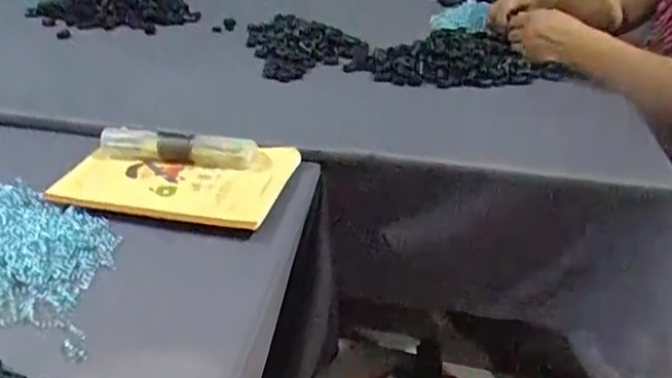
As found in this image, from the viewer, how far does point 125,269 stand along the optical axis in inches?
18.40

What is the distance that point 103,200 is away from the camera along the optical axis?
540mm

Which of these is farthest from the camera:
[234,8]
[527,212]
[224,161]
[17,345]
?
[234,8]

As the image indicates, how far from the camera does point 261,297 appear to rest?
46.3cm

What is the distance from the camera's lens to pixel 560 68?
2.529 ft

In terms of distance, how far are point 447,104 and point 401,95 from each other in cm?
7.2

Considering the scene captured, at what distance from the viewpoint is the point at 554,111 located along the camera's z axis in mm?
886

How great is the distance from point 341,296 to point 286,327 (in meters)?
0.115

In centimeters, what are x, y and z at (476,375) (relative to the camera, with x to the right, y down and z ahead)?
(20.7, 27.5, 84.5)

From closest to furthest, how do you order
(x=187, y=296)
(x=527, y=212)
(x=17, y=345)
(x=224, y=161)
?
(x=17, y=345), (x=187, y=296), (x=224, y=161), (x=527, y=212)

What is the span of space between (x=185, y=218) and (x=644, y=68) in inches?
25.33

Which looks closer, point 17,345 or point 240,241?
point 17,345

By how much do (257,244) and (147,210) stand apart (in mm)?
111

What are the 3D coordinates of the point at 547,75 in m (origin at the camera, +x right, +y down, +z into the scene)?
(0.291, -0.156, 0.790)

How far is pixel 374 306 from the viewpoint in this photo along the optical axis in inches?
32.52

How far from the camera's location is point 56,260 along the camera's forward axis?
46.7cm

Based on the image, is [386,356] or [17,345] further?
[386,356]

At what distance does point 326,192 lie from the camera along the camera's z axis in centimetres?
68.6

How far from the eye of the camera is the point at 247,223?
498 mm

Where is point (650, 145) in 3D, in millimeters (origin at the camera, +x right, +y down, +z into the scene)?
(525, -73, 957)

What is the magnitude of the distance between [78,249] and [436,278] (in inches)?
17.66

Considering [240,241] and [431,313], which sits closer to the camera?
[240,241]

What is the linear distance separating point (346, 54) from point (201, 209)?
43.2 centimetres
